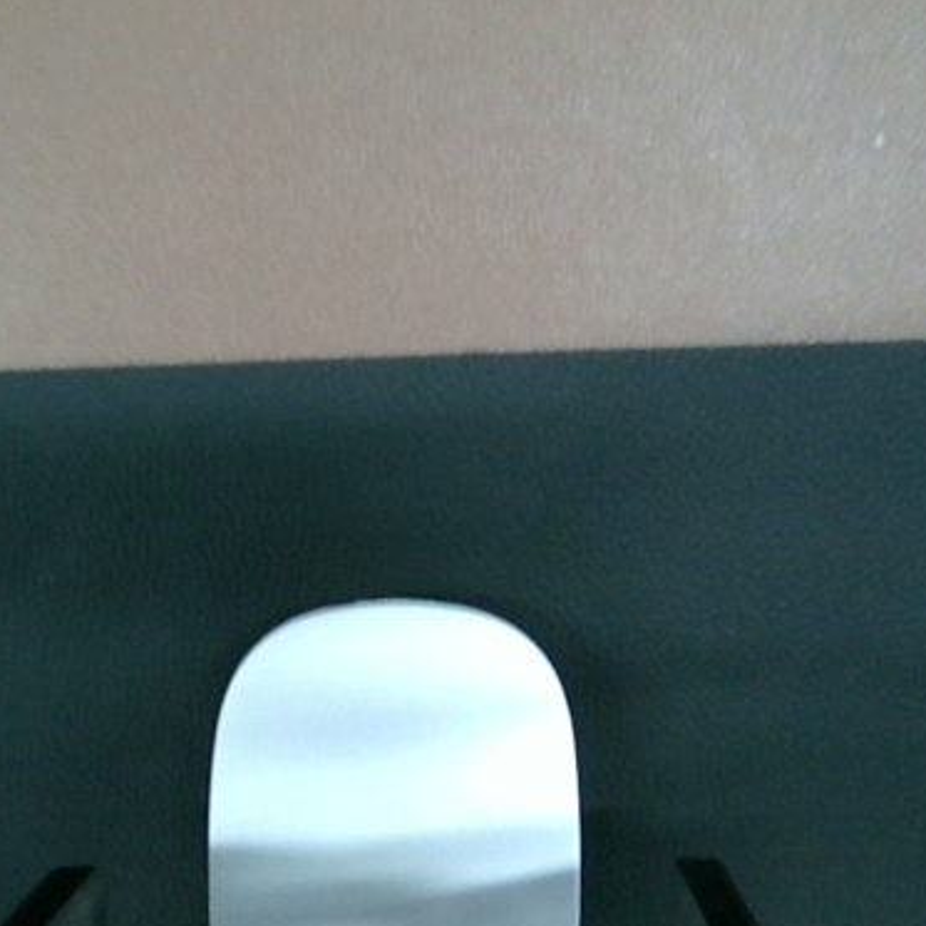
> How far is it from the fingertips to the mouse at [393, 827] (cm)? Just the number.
1.5
